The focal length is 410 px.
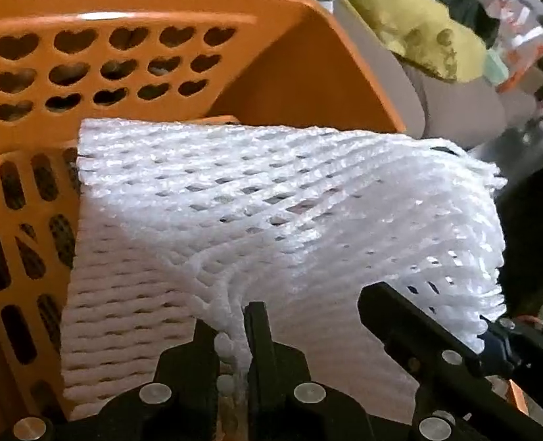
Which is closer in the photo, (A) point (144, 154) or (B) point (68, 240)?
(A) point (144, 154)

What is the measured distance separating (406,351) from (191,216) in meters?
0.08

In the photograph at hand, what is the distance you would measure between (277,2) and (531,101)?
1.61 metres

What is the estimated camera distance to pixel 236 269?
0.433ft

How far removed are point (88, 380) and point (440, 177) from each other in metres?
0.15

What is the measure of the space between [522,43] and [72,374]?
127.4cm

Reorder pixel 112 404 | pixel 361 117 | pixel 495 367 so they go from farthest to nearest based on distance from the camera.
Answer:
pixel 361 117 → pixel 495 367 → pixel 112 404

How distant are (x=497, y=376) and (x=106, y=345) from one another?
0.436 feet

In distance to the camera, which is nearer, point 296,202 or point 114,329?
point 114,329

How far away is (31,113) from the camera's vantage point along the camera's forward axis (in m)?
0.17

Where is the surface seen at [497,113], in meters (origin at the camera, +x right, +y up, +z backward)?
(0.654, 0.297, -1.004)

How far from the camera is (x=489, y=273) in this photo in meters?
0.13

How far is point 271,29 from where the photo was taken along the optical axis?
21.5 centimetres

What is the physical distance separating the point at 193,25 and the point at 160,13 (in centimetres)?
2.0

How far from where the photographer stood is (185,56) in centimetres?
19.6

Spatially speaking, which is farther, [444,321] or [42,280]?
[42,280]

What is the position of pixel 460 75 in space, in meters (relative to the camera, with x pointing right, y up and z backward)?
(0.393, 0.291, -0.731)

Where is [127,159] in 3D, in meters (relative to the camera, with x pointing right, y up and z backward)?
(-0.048, 0.021, -0.130)

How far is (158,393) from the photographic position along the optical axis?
0.252 ft

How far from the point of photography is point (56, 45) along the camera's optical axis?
0.475 ft

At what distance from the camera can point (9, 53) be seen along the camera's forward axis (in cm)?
13.3

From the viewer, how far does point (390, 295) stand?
0.14 metres

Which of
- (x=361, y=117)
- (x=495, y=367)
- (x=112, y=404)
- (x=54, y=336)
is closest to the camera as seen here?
(x=112, y=404)
